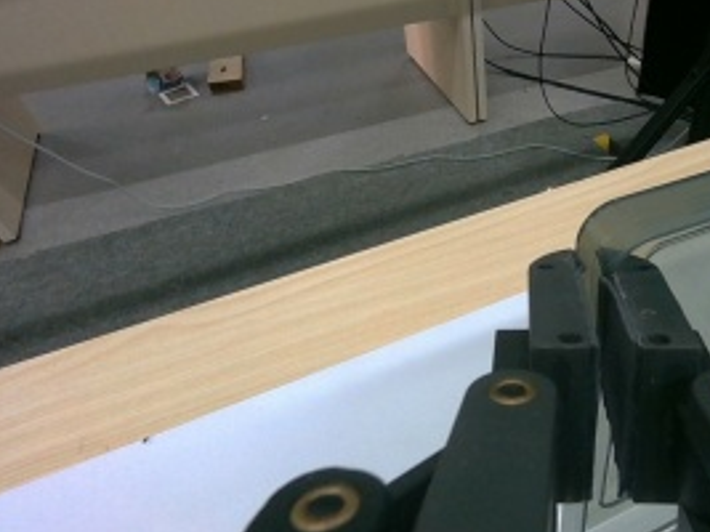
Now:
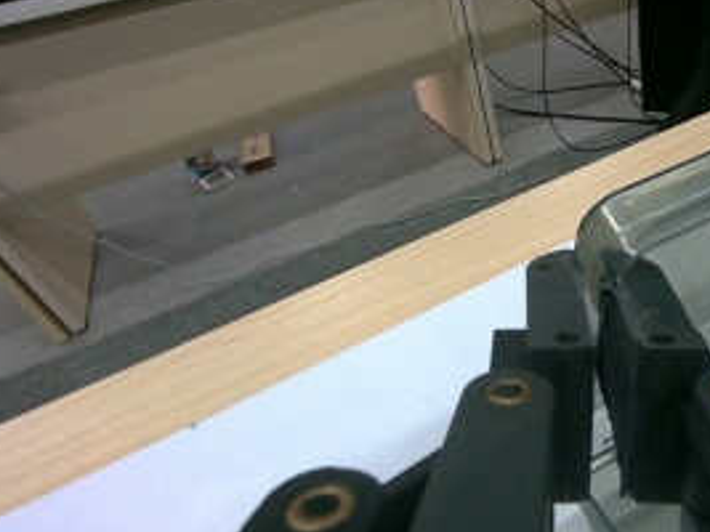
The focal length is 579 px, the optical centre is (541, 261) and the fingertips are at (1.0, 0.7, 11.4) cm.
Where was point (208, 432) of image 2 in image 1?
[164, 448]
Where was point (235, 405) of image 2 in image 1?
[196, 419]
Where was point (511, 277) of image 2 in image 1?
[514, 303]
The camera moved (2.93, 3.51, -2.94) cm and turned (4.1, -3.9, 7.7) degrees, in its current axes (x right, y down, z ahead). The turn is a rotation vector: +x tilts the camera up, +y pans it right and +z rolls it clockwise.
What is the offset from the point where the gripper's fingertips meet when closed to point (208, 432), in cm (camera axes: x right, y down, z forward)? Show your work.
Match in image 1: (164, 448)
Lens distortion: small
Without the rotation = (164, 448) rotated by (-4.1, 3.9, -7.7) degrees = (238, 533)
Disparity in y = 533 − 432 = 101 px
Pixels from centre = 533 − 261 = 272 px
Depth = (focal length × move down − pixels from centre × move ahead) ÷ disparity = (579 × 3.51 − 272 × (-2.94)) ÷ 101 = (2032.29 − (-799.68)) ÷ 101 = 2831.97 ÷ 101 = 28.0 cm
Right of the camera ≈ -16.3 cm
Down from the camera ≈ 8.3 cm
Offset = (right, down, depth) − fingertips = (-16.3, 8.3, 28.0) − (1.0, 0.7, 11.4) = (-17.3, 7.6, 16.6) cm
Would closing now pinch that exact spot? no
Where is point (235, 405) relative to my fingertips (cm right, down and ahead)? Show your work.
Match in image 1: (196, 419)
Lens distortion: small
Without the rotation = (196, 419) rotated by (-4.1, 3.9, -7.7) degrees = (266, 500)
Disparity in y = 500 − 405 = 95 px
Pixels from centre = 500 − 261 = 239 px
Depth = (focal length × move down − pixels from centre × move ahead) ÷ disparity = (579 × 3.51 − 239 × (-2.94)) ÷ 95 = (2032.29 − (-702.66)) ÷ 95 = 2734.95 ÷ 95 = 28.8 cm
Right of the camera = (x − centre x) × depth ÷ focal length = (235 − 541) × 28.8 ÷ 579 = -15.2 cm
Down from the camera = (y − centre y) × depth ÷ focal length = (405 − 261) × 28.8 ÷ 579 = 7.2 cm
Offset = (right, down, depth) − fingertips = (-15.2, 7.2, 28.8) − (1.0, 0.7, 11.4) = (-16.2, 6.5, 17.4) cm
Would closing now pinch that exact spot? no
